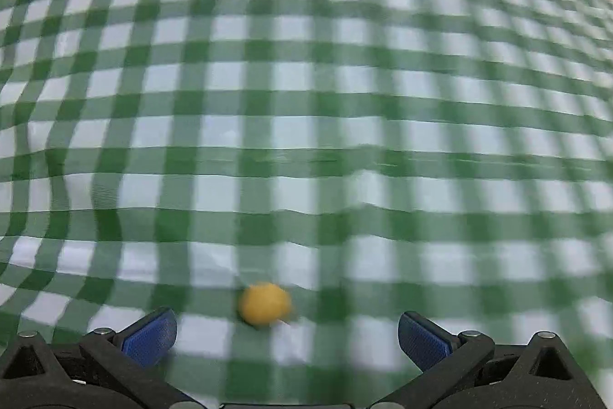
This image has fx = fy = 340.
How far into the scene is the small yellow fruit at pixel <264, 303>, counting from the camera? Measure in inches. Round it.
roughly 8 inches
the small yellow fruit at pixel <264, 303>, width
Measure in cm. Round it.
roughly 3 centimeters
